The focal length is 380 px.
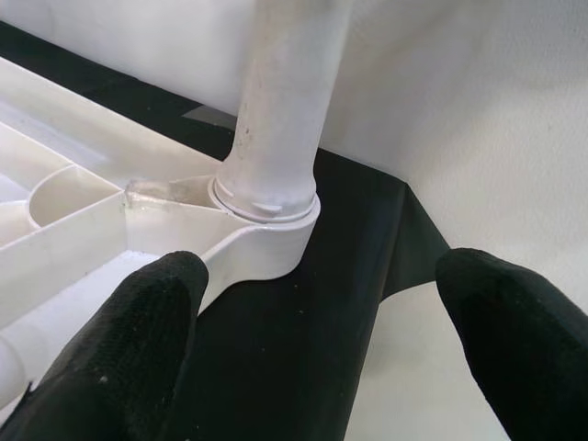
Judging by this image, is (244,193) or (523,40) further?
(523,40)

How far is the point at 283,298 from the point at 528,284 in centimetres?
18.1

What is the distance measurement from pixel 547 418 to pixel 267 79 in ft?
0.515

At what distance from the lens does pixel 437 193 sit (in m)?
0.383

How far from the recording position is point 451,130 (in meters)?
0.350

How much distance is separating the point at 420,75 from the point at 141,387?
0.349 meters

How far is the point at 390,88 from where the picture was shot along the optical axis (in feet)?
1.166

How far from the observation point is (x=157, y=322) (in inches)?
2.77

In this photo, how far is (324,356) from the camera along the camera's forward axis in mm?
213

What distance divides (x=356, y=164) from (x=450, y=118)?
10.5cm

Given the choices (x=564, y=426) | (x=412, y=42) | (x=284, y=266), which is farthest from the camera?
(x=412, y=42)

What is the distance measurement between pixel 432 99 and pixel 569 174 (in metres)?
0.135

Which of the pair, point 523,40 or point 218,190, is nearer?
point 218,190

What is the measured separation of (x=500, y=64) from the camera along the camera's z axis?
0.312 m

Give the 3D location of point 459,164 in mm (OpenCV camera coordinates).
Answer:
(157, -53, 361)

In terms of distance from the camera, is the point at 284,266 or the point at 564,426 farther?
the point at 284,266

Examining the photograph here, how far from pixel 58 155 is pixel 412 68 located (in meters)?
0.291

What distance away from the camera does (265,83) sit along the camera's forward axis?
174mm

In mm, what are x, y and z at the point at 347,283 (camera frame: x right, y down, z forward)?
(36, 45, 266)

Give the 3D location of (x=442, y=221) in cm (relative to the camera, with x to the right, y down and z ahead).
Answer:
(15.3, 0.2, 39.4)

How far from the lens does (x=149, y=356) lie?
0.215 feet

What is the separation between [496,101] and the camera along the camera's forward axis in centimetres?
32.4

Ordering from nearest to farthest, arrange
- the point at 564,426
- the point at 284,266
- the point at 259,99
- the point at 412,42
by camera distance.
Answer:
1. the point at 564,426
2. the point at 259,99
3. the point at 284,266
4. the point at 412,42
